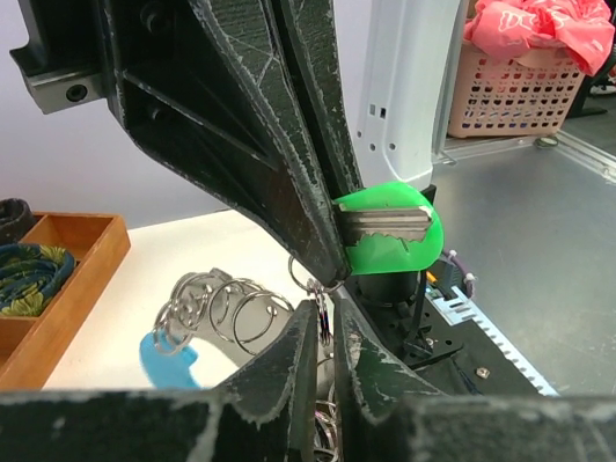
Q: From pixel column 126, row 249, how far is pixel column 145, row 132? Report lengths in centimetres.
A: 46.7 centimetres.
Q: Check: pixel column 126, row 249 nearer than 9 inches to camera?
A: No.
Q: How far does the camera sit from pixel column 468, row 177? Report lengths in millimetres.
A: 708 millimetres.
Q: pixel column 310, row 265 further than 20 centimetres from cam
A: No.
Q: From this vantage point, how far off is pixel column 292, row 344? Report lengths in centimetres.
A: 10.0 centimetres.
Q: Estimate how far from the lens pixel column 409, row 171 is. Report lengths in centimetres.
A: 36.7 centimetres.
